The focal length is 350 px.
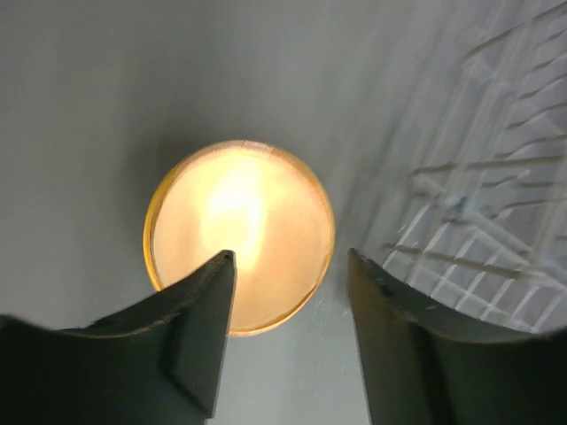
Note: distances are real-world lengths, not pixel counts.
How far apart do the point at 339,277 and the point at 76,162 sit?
0.224 metres

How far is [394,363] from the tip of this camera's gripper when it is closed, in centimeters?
7.4

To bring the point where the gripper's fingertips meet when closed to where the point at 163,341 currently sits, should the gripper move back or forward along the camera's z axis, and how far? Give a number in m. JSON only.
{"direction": "back", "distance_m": 0.078}

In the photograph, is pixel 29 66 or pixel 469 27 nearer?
pixel 29 66

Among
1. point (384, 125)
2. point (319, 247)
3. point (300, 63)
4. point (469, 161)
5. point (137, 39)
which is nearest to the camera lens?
point (319, 247)

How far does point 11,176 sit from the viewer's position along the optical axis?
233 millimetres

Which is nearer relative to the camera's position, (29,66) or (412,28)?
(29,66)

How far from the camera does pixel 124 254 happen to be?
0.837 ft

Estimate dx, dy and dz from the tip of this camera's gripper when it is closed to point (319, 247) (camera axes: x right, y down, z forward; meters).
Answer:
(0.019, 0.003, 0.073)

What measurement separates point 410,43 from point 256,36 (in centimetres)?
14.2

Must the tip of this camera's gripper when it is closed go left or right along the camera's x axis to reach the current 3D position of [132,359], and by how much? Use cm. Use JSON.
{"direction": "left", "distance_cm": 2.7}

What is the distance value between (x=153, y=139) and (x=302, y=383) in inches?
9.29

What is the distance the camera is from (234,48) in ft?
0.884

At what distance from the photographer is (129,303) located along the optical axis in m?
0.258

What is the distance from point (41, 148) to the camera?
0.778 feet

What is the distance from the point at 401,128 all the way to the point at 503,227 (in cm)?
15.3

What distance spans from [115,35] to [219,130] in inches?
3.84

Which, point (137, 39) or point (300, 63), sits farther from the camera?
point (300, 63)

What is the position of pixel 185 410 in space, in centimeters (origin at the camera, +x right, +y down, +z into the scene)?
(-2.6, 4.9, 8.5)

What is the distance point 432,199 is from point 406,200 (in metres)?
0.029

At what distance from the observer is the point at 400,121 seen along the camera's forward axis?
1.024 feet

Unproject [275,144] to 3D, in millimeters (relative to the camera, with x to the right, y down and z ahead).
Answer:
(-10, -56, 282)

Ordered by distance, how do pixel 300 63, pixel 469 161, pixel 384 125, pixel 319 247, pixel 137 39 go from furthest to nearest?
pixel 469 161 > pixel 384 125 > pixel 300 63 > pixel 137 39 > pixel 319 247

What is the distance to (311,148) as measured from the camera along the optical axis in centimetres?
29.0

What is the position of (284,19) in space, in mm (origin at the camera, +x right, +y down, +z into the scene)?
(-3, -158, 279)

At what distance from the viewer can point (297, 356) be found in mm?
296

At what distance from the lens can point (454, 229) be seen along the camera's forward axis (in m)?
0.333
